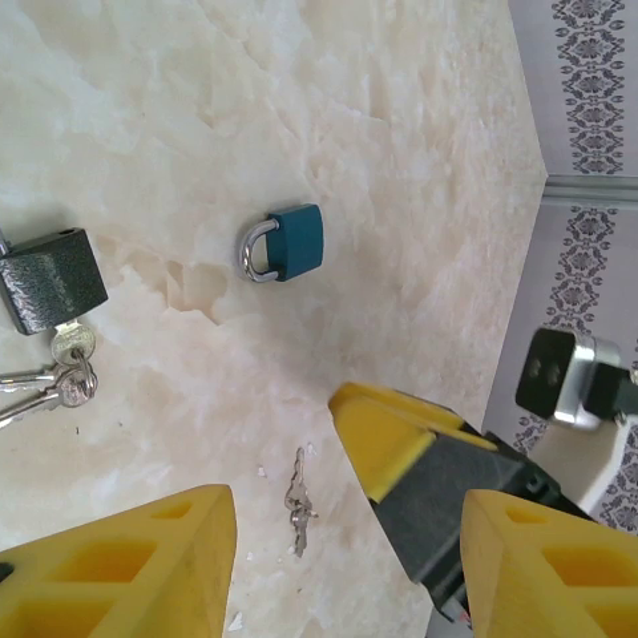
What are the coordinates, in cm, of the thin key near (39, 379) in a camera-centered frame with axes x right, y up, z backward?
(-11.2, -2.1, -19.0)
